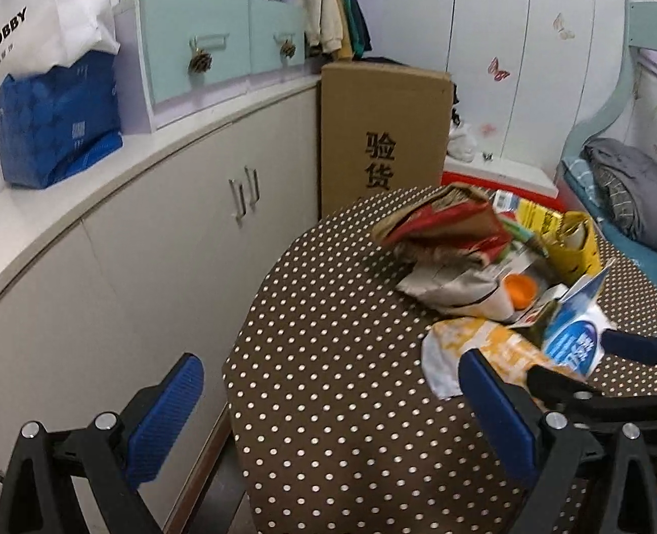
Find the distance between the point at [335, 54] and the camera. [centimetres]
About 101 centimeters.
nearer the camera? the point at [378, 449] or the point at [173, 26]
The point at [378, 449].
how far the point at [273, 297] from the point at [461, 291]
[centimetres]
About 16 centimeters.
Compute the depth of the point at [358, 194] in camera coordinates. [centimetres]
About 114 centimeters.
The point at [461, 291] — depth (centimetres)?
About 22 centimeters.
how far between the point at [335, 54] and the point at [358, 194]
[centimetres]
About 59 centimeters.
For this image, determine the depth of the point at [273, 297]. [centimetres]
About 27 centimeters.
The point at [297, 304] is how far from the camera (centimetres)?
About 26 centimeters.
